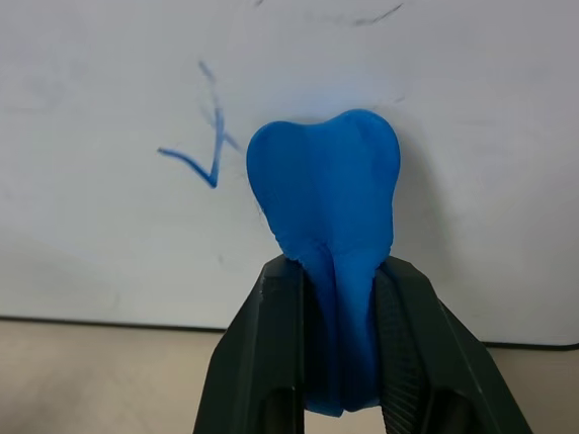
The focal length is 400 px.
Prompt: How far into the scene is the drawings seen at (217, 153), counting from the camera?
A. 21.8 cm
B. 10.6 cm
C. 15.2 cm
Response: B

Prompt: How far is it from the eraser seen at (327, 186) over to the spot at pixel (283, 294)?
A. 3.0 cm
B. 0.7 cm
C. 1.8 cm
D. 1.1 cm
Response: A

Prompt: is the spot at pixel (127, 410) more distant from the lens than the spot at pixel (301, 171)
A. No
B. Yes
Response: B

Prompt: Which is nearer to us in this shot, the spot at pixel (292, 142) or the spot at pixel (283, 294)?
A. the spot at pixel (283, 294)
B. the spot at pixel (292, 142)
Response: A

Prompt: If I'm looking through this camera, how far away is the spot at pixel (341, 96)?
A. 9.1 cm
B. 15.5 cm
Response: A

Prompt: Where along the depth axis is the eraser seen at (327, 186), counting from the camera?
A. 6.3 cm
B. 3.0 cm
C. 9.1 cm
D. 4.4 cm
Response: C

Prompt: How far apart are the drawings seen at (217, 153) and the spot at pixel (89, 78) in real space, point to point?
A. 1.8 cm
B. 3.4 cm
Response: B

